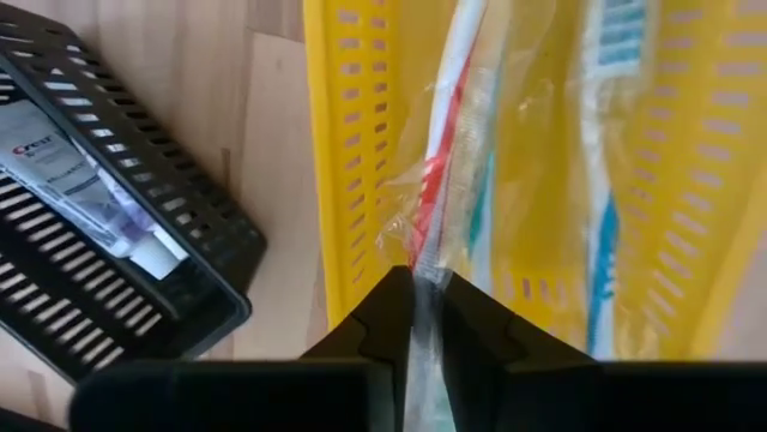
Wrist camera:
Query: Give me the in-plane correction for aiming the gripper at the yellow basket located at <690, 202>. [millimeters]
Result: Right: 78 mm; up: 22 mm
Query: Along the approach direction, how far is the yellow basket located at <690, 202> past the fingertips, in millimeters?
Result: 10 mm
